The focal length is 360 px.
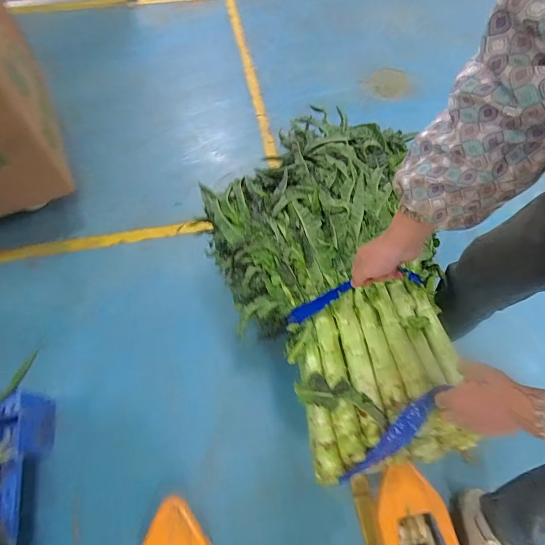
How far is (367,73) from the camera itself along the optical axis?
1.711 meters

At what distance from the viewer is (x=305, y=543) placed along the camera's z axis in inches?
34.23

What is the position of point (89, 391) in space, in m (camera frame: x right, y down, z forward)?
(-0.513, 0.334, 1.001)

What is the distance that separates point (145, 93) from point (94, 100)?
225mm

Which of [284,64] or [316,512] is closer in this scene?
[316,512]

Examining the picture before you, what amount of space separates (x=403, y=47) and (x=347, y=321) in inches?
67.64

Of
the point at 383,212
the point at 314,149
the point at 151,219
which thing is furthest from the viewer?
the point at 151,219

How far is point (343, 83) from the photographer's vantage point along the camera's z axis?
1.657 meters

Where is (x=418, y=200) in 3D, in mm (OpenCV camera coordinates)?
(174, -85, 423)

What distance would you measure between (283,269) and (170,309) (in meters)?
0.481

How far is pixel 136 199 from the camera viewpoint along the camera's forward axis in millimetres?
1308

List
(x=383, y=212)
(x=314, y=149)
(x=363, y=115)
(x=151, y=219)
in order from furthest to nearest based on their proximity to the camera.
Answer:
(x=363, y=115), (x=151, y=219), (x=314, y=149), (x=383, y=212)

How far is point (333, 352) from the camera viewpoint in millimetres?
679

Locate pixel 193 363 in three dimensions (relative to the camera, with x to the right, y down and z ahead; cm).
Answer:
(-23.6, 27.2, 106.2)

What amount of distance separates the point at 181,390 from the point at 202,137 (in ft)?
3.389

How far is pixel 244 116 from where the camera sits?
1.566 m

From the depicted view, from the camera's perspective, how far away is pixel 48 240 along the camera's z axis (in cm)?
123.1

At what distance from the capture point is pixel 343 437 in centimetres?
62.8

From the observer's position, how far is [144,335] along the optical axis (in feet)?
3.466

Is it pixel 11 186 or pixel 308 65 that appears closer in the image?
pixel 11 186

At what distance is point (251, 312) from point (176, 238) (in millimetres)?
598

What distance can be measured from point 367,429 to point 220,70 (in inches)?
67.42

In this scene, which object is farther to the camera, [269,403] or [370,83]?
[370,83]
